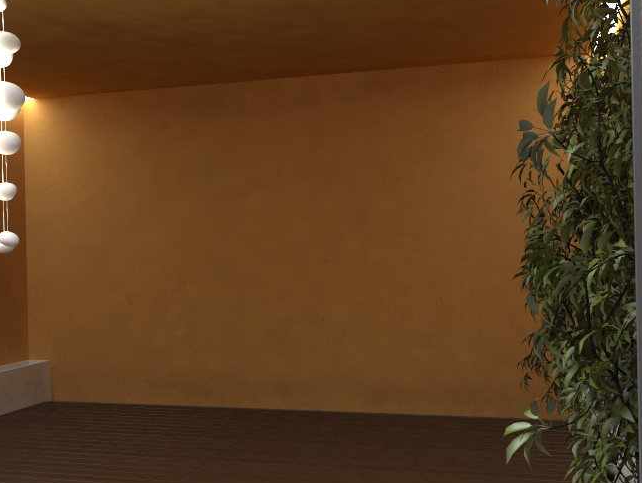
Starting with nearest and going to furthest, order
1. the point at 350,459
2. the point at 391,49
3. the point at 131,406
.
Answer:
the point at 350,459
the point at 391,49
the point at 131,406

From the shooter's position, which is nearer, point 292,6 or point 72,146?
point 292,6

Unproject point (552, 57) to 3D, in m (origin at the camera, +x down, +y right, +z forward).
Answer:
(-1.52, 1.91, 7.43)

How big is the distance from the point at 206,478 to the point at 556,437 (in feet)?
8.91

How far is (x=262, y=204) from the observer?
8.08 meters

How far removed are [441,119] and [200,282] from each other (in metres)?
2.66

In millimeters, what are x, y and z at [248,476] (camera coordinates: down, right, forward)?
(1501, -467, 5637)

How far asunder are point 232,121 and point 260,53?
1.29 metres

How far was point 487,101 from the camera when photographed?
24.8ft

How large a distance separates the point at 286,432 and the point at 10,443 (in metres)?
2.13

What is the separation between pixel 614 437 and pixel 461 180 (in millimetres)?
5380

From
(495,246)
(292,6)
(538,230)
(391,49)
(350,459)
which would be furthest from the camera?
(495,246)

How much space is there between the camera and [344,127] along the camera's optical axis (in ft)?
25.9

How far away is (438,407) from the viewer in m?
7.67

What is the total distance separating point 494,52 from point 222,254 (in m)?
3.00

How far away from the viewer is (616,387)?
7.95 ft

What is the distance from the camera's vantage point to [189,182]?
8.27 meters

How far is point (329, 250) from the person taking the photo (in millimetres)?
7921

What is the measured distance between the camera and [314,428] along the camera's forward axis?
7.11 meters

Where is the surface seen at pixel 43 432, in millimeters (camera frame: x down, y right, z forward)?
(1547, -2252, 7068)

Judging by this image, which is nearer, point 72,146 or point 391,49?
point 391,49

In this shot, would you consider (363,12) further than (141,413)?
No

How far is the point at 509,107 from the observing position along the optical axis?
24.7 feet
